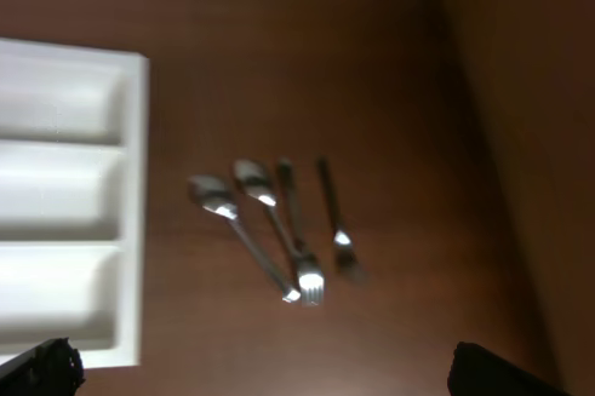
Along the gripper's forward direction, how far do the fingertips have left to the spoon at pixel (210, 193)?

36.8 centimetres

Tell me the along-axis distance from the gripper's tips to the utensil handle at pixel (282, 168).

41.6 centimetres

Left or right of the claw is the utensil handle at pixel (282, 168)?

Right

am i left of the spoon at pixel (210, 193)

No

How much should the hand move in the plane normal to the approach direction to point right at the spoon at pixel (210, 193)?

6.1 centimetres to the left, then 9.9 centimetres down

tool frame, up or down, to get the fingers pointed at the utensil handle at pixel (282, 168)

Down

